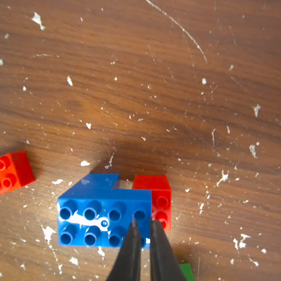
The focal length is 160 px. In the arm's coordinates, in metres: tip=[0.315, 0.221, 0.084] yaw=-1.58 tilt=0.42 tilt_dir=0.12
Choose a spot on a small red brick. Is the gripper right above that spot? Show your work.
Small red brick: at (160, 195)
Spot straight below the gripper: (144, 192)
Offset right in the image: about 0.014 m
Offset up in the image: about 0.012 m
Image right, in the arm's axes = (cos(yaw), sin(yaw)) = (cos(-1.58), sin(-1.58)) = (-0.009, -1.000)
Image up, in the arm's axes = (-sin(yaw), cos(yaw)) = (1.000, -0.009)
Move = offset right * image right + offset up * image up = 0.014 * (-0.009, -1.000) + 0.012 * (1.000, -0.009) = (0.012, -0.014) m
Goal = tip + move = (0.315, 0.221) + (0.012, -0.014) = (0.327, 0.207) m
Length of the move = sqrt(0.012^2 + (-0.014)^2) = 0.018 m
Lined up (within 0.02 m)? 0.018 < 0.02, so yes
